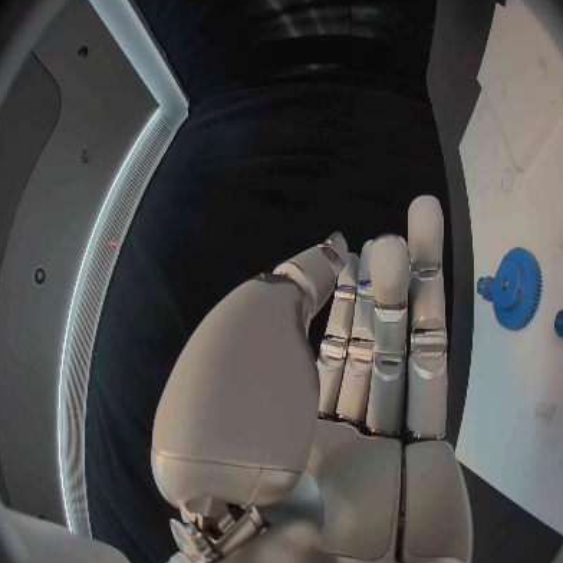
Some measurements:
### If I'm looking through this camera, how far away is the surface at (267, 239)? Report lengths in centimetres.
The z-distance from the camera to the surface at (267, 239) is 71.4 cm.

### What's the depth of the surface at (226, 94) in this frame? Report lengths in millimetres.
The z-distance from the camera to the surface at (226, 94) is 1216 mm.

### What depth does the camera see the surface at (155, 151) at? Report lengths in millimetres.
The distance between the lens and the surface at (155, 151) is 1256 mm.

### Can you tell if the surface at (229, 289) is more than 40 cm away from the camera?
Yes.

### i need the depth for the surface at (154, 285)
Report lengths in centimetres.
Seen from the camera, the surface at (154, 285) lies at a depth of 89.4 cm.

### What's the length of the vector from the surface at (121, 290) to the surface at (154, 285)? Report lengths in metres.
A string stretched from the surface at (121, 290) to the surface at (154, 285) would measure 0.385 m.

